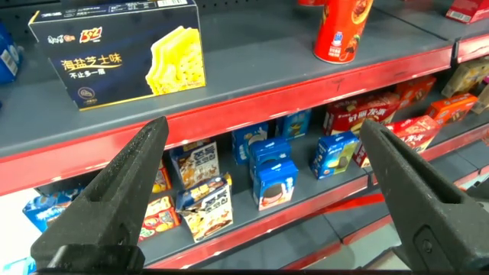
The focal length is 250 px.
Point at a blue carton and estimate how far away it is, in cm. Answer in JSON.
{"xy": [337, 145], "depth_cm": 64.5}
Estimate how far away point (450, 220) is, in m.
0.071
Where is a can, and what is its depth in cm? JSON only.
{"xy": [345, 12], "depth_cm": 33.2}
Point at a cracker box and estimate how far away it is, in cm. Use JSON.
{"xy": [121, 48], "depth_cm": 26.3}
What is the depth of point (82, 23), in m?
0.238
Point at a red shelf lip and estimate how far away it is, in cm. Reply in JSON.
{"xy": [55, 163], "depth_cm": 26.4}
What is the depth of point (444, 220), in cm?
7.1
